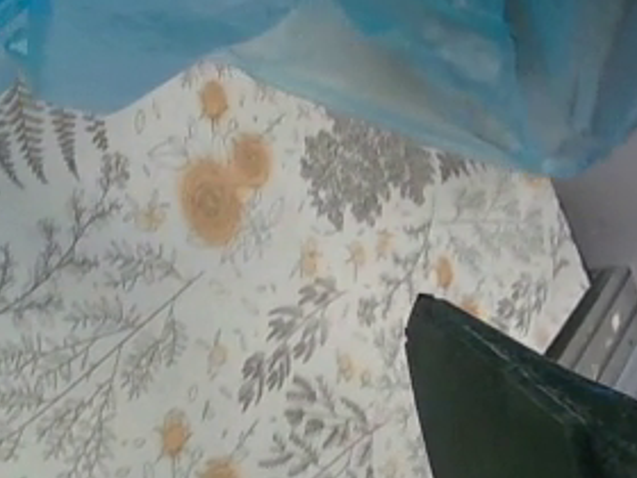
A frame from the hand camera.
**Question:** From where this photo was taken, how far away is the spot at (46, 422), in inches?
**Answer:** Somewhere near 14.1 in.

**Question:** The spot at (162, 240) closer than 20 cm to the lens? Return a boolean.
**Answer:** false

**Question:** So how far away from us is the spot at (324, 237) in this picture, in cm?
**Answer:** Estimated at 52.1 cm.

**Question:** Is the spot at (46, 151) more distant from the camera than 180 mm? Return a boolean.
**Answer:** true

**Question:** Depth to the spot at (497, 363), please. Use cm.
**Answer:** About 11.4 cm from the camera.

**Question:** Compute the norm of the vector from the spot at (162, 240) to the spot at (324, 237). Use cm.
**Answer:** approx 12.4 cm

